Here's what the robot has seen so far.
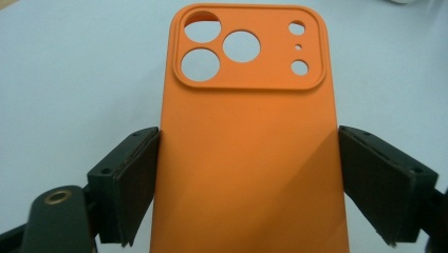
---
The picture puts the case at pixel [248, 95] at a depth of 9 cm.
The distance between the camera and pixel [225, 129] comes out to 9 cm.
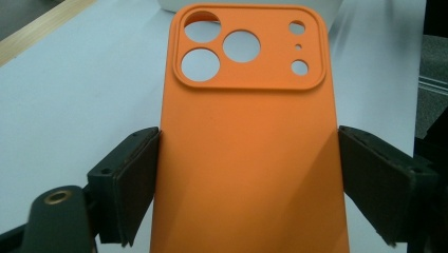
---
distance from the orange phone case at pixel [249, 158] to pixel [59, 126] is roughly 26 cm
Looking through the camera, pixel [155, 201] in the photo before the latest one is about 8 cm away.
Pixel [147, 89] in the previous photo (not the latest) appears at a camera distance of 21 cm.
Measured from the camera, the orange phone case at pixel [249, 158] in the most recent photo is 8 cm away.
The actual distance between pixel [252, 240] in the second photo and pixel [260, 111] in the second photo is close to 5 cm.
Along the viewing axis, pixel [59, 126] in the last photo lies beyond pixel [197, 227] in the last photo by 18 cm.
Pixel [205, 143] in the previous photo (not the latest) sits 8 cm from the camera.
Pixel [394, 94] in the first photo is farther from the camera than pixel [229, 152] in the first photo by 13 cm.
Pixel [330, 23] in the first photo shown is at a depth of 26 cm.
